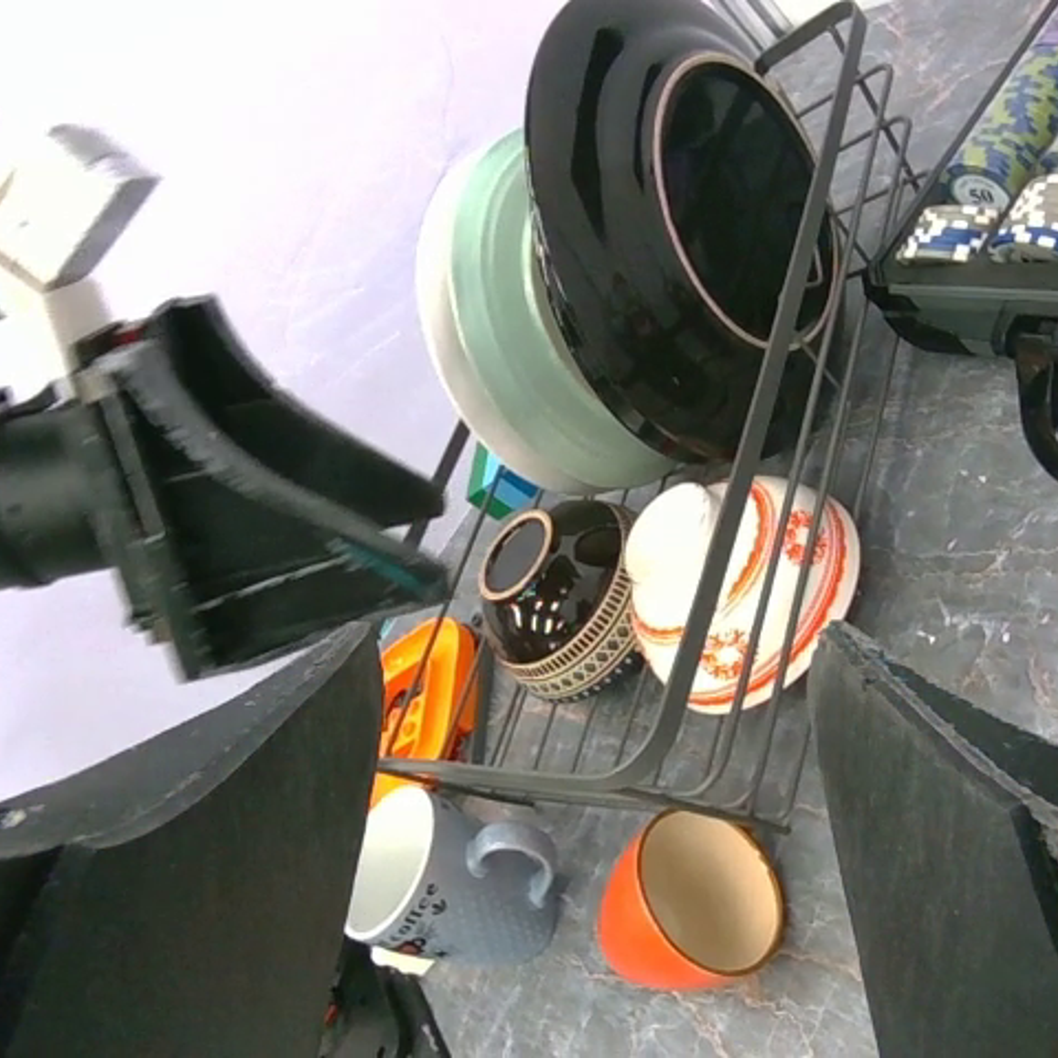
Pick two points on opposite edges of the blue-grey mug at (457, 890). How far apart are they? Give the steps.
Actual size ≈ 6.2 cm
Edge pixels: (443, 959), (472, 819)
Size in the image = √((472 - 443)² + (959 - 819)²) = 143 px
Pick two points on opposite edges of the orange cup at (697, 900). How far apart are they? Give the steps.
Actual size ≈ 6.9 cm
Edge pixels: (602, 900), (783, 900)
Size in the image = 783 - 602 = 181 px
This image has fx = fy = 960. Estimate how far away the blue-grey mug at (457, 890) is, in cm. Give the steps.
Distance = focal length × actual size / size in the image = 960 × 6.2 / 143 = 41.6 cm
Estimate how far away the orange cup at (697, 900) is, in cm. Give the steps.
Distance = focal length × actual size / size in the image = 960 × 6.9 / 181 = 36.6 cm
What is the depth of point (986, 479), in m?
0.40
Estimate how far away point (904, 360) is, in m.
0.48
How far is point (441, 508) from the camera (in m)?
0.39
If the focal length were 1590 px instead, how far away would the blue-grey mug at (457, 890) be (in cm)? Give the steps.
Distance = focal length × actual size / size in the image = 1590 × 6.2 / 143 = 68.9 cm
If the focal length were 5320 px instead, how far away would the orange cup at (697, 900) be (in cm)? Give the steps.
Distance = focal length × actual size / size in the image = 5320 × 6.9 / 181 = 202.8 cm
